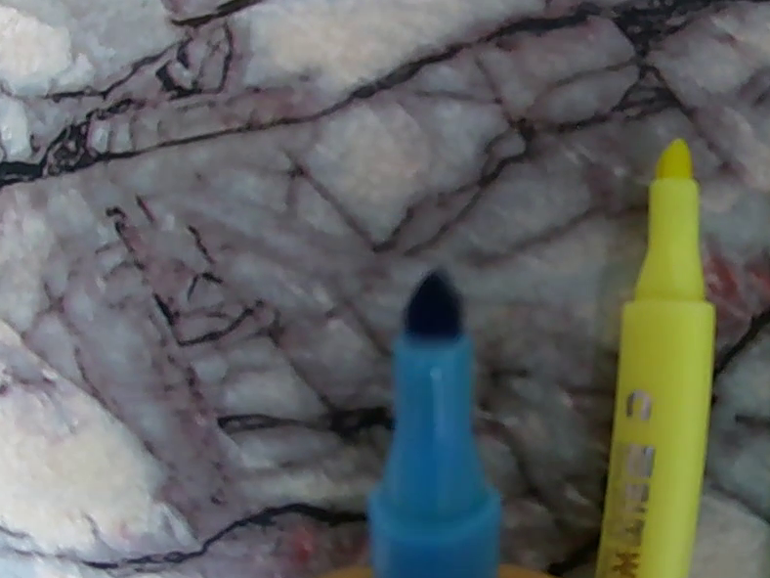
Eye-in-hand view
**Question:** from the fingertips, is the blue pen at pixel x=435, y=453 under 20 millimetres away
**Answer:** nope

